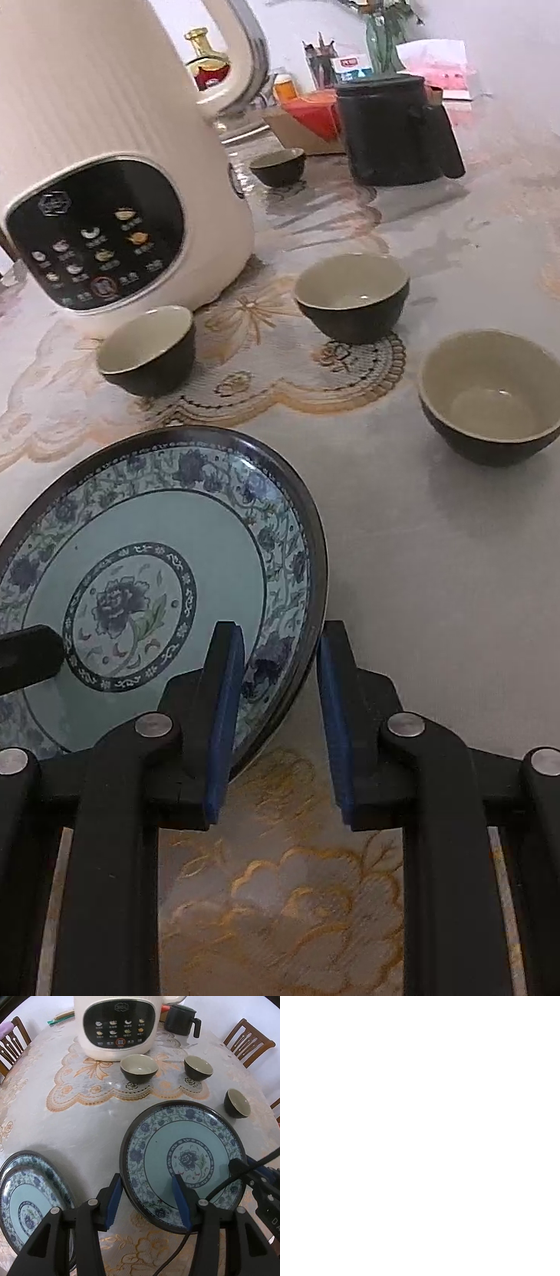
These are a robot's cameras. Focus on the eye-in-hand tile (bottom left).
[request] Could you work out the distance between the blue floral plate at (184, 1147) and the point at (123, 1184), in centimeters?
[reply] 7 cm
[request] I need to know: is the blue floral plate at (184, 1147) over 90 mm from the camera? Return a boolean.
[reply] true
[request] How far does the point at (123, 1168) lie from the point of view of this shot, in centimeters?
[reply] 12 cm
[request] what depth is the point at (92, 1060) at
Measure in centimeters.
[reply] 23 cm
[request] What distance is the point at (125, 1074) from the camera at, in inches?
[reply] 7 in
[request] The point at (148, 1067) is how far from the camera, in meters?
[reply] 0.20 m
